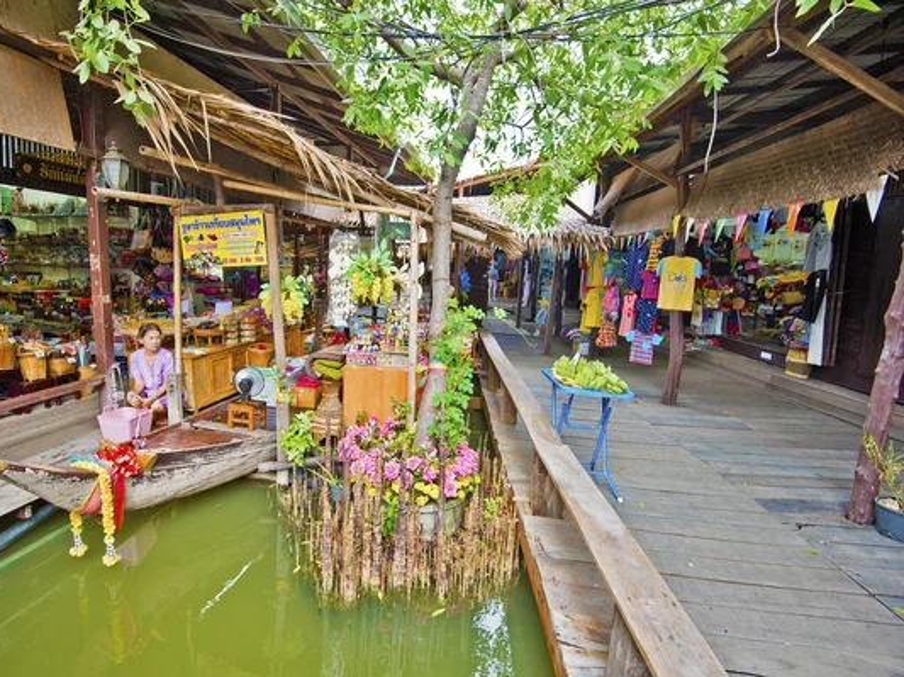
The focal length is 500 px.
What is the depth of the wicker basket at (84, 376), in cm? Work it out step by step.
Edge pixels: (87, 365), (90, 394)
Actual size ≈ 33.6 cm
Size in pixels = √((90 - 87)² + (394 - 365)²) = 29 px
Depth = focal length · actual size / size in pixels = 500 · 33.6 / 29 = 579.3 cm
